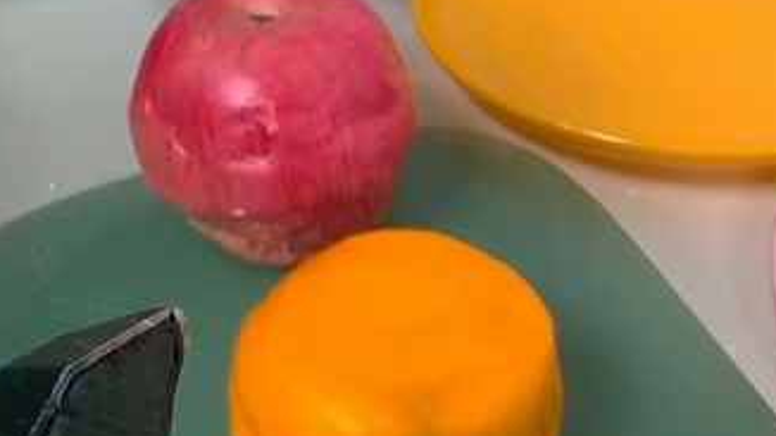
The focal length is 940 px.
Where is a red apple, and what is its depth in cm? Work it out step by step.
Location: (274, 98)
Edges: (143, 171), (400, 58)
Size in pixels = √((400 − 143)² + (171 − 58)²) = 281 px
Physical size ≈ 7.4 cm
Distance from the camera = focal length × physical size / size in pixels = 940 × 7.4 / 281 = 24.8 cm
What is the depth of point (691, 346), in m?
0.249
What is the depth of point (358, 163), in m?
0.236
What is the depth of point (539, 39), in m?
0.373
